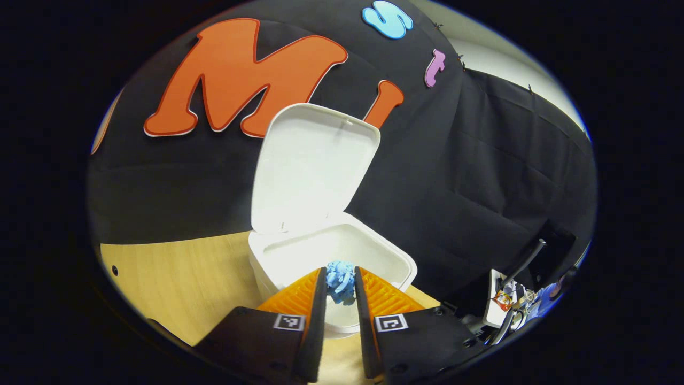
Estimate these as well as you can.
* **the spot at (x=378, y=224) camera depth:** 81.7 centimetres
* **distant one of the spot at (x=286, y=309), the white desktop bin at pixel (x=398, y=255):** the white desktop bin at pixel (x=398, y=255)
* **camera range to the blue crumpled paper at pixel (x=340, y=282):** 12.1 centimetres
